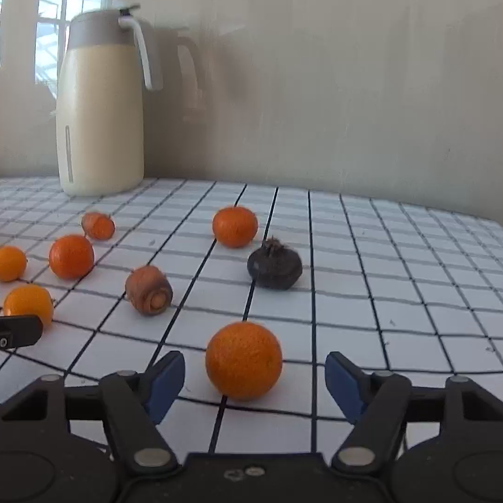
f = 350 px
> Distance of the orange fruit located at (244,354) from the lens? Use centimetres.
16.6cm
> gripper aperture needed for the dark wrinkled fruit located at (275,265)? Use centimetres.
4.0cm
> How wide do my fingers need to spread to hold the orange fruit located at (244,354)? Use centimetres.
3.9cm
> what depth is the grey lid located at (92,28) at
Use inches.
13.4in
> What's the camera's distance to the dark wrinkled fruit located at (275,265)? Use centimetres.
26.9cm
